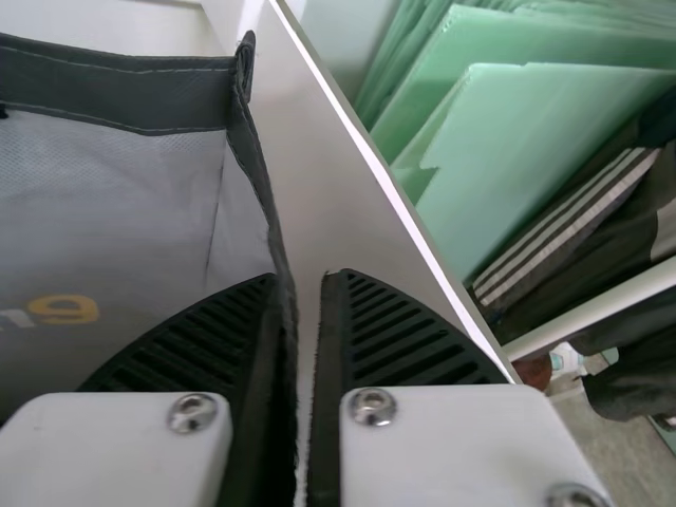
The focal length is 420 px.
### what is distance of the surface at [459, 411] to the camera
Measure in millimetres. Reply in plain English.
I'd say 63 mm.

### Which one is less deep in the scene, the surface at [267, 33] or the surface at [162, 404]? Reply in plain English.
The surface at [162, 404] is the nearer one.

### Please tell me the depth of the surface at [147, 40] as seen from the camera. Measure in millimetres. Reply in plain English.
Estimated at 277 mm.

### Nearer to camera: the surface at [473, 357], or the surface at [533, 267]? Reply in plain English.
That would be the surface at [473, 357].

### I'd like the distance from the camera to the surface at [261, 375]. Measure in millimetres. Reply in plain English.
The depth is 78 mm.

